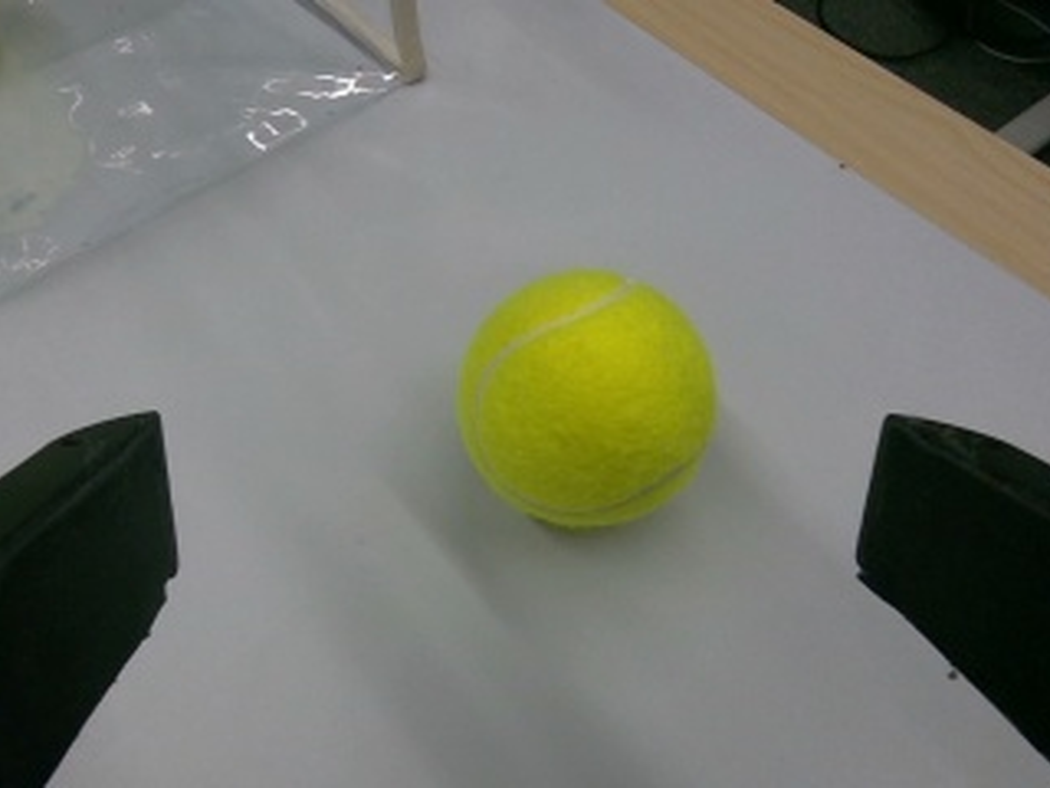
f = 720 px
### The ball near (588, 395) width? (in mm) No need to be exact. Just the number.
63

